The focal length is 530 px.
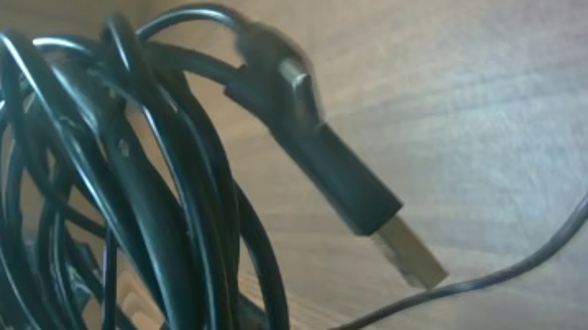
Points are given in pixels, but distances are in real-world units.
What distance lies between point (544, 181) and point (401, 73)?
4.18 inches

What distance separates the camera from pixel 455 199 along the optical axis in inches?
10.32

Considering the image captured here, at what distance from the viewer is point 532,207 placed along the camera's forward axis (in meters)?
0.227

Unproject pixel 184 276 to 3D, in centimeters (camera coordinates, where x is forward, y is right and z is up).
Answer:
(7.7, -1.6, -1.6)

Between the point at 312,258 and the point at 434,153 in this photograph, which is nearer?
the point at 434,153

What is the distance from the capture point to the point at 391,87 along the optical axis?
310 mm

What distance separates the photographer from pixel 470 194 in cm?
25.5

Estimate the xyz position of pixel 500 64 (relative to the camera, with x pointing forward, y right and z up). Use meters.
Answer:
(0.248, 0.090, 0.045)

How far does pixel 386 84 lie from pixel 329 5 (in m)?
0.097

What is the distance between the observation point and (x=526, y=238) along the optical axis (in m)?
0.228

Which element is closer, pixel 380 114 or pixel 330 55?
pixel 380 114

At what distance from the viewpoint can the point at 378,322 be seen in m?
0.298

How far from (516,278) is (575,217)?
3.5 centimetres

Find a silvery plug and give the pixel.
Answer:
[413,250]

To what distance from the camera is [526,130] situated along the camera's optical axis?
0.766 ft

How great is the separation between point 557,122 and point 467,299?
8.5 centimetres

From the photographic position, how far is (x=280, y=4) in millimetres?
450

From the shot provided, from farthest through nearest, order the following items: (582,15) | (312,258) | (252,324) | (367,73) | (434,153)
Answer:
1. (312,258)
2. (367,73)
3. (434,153)
4. (582,15)
5. (252,324)
